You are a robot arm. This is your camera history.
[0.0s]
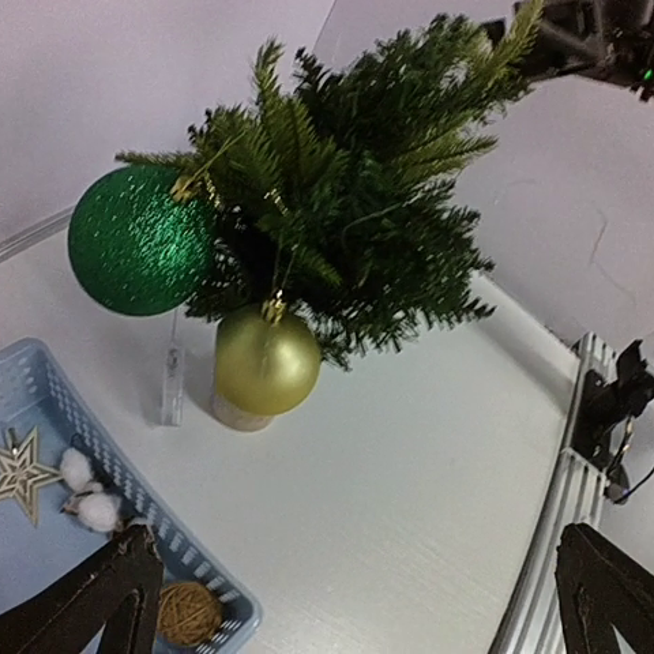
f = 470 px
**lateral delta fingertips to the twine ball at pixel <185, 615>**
Left: 5.2 inches

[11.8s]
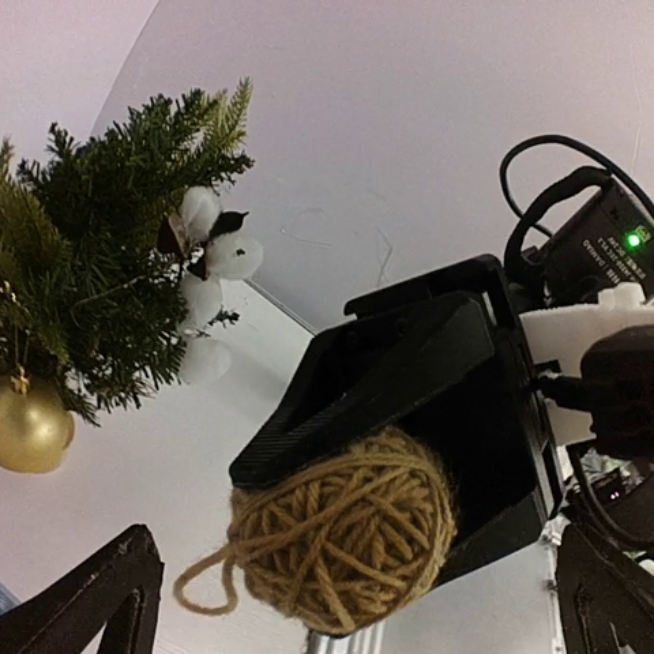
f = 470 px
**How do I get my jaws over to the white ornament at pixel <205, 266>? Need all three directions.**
Left: 3.5 inches; up: 0.3 inches; forward: 7.0 inches

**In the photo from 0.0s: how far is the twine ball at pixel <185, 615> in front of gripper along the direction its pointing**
3.9 inches

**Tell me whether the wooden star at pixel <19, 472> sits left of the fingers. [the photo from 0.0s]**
Yes

